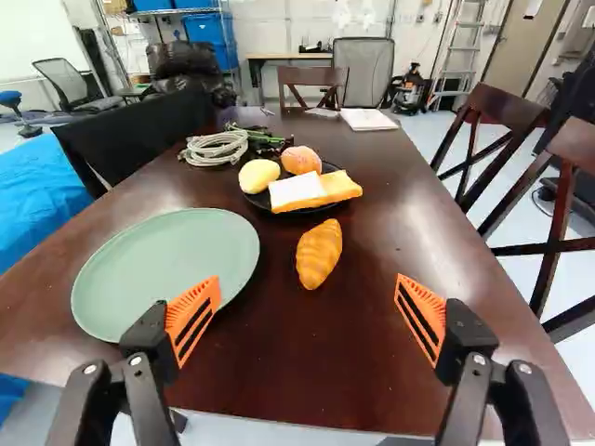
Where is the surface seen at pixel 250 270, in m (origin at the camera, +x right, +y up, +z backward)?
(-0.079, -0.055, -0.319)

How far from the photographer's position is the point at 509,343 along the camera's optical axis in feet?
0.842

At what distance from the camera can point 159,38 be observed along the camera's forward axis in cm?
290.9

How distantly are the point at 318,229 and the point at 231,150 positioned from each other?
0.443 meters

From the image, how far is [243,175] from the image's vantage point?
1.534 ft

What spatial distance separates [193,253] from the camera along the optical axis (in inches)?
14.35

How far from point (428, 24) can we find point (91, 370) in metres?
4.867

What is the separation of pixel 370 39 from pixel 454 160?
4.974ft

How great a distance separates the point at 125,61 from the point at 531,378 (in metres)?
4.309

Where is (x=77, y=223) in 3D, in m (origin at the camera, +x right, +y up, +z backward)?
(-0.446, 0.018, -0.425)

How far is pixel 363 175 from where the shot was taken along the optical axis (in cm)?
57.8

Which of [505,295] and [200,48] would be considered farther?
[200,48]

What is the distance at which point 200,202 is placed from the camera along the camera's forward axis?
486mm

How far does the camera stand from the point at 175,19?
9.223 feet

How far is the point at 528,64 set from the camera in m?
3.480

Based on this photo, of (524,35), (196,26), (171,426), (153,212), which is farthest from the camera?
(524,35)

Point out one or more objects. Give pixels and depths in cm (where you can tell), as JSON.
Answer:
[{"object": "croissant", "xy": [318, 253], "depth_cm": 31.7}, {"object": "black plate", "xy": [255, 200], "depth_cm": 47.4}, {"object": "green plate", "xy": [173, 266], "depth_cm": 34.4}, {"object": "dark wooden table", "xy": [306, 363], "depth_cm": 24.3}, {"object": "yellow fruit", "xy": [257, 175], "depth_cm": 47.3}, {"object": "coiled cable", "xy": [214, 148]}]

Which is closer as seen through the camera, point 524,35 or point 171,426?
point 171,426
